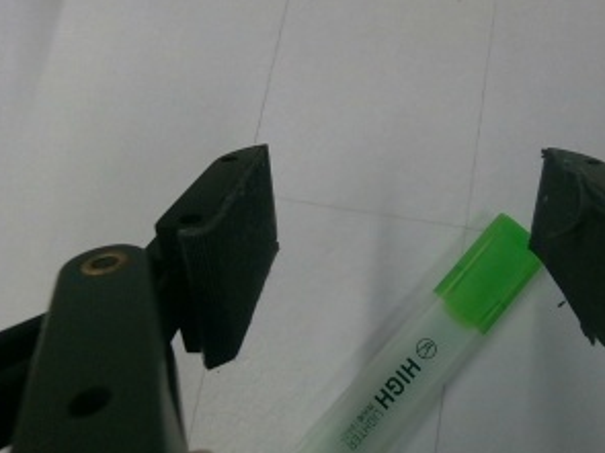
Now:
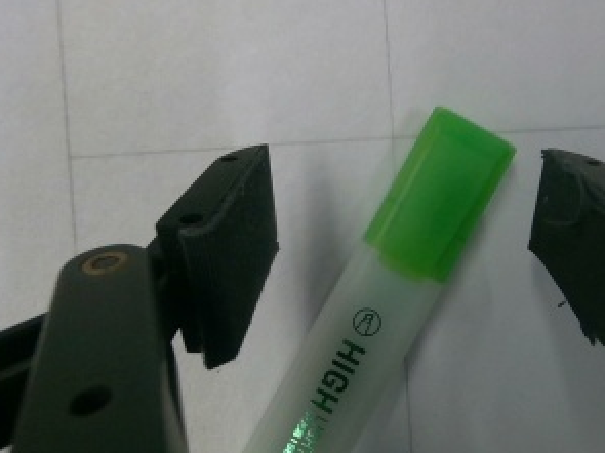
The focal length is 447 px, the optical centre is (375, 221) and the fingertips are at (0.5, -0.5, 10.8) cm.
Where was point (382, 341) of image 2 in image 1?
[435, 363]
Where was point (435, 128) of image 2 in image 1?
[498, 228]
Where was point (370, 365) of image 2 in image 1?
[423, 379]
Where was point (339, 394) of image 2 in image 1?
[396, 396]
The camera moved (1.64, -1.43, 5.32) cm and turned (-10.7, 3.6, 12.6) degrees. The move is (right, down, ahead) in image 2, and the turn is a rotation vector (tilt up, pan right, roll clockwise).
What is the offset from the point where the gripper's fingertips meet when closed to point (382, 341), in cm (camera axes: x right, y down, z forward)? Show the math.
Same point in image 1: (435, 363)
Lens distortion: small
Corrected for the turn = (435, 363) rotated by (10.7, -3.6, -12.6) degrees = (424, 263)
Shift in y = 263 - 341 = -78 px
Pixels from centre = 263 - 221 = 42 px
Depth = (focal length * move down - pixels from centre * move ahead) / shift = (447 * (-1.43) - 42 * 5.32) / (-78) = (-639.21 - 223.44) / (-78) = -862.65 / (-78) = 11.1 cm
Right of the camera = (x - centre x) * depth / focal length = (382 - 375) * 11.1 / 447 = 0.2 cm
Down from the camera = (y - centre y) * depth / focal length = (341 - 221) * 11.1 / 447 = 3.0 cm
Offset = (right, down, depth) - fingertips = (0.2, 3.0, 11.1) - (0.5, -0.5, 10.8) = (-0.3, 3.5, 0.3) cm
Between the fingers? no
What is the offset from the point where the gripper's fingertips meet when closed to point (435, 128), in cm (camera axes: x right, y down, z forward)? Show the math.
Same point in image 1: (498, 228)
Lens distortion: small
Corrected for the turn = (498, 228) rotated by (10.7, -3.6, -12.6) degrees = (460, 121)
Shift in x = 460 - 435 = 25 px
Pixels from centre = 460 - 375 = 85 px
Depth = (focal length * move right - pixels from centre * move ahead) / shift = (447 * 1.64 - 85 * 5.32) / 25 = (733.08 - 452.2) / 25 = 280.88 / 25 = 11.2 cm
Right of the camera = (x - centre x) * depth / focal length = (435 - 375) * 11.2 / 447 = 1.5 cm
Down from the camera = (y - centre y) * depth / focal length = (128 - 221) * 11.2 / 447 = -2.3 cm
Offset = (right, down, depth) - fingertips = (1.5, -2.3, 11.2) - (0.5, -0.5, 10.8) = (1.0, -1.8, 0.4) cm
Between the fingers? maybe
